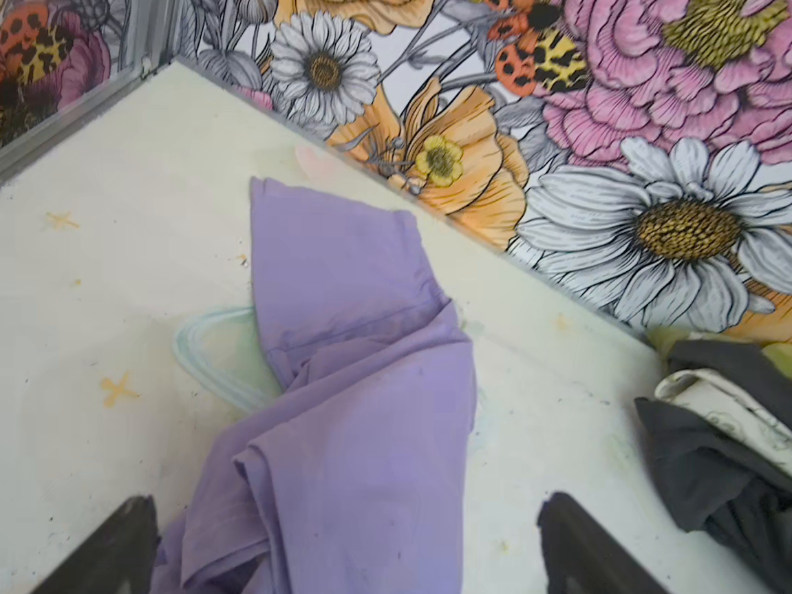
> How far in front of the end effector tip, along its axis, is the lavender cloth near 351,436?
12.0cm
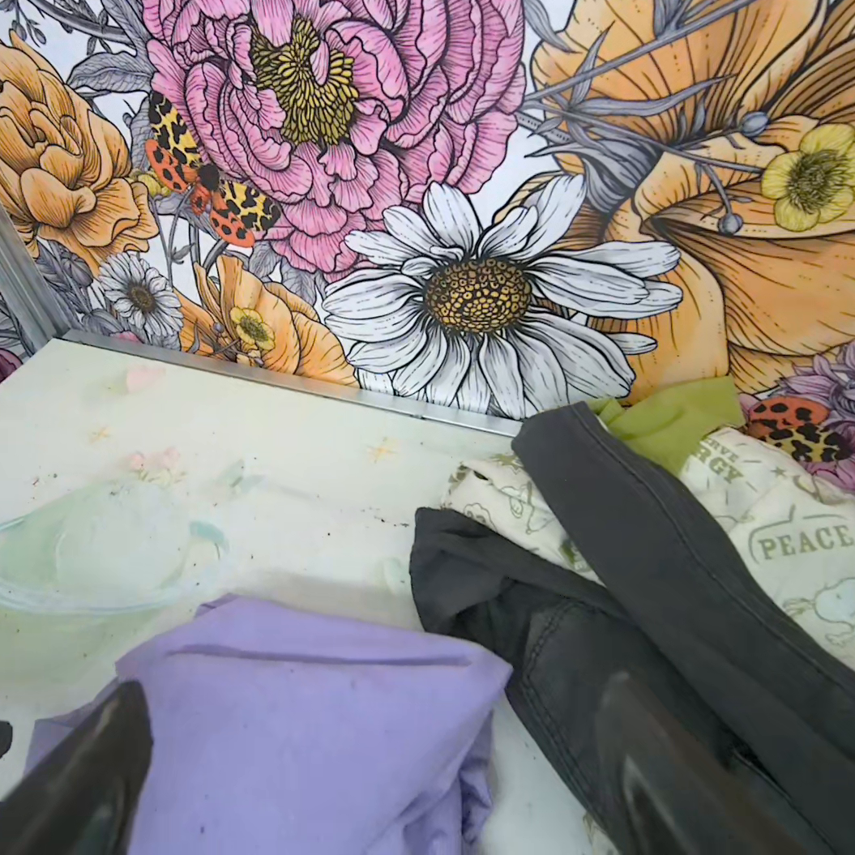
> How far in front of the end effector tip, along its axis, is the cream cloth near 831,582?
17.4cm
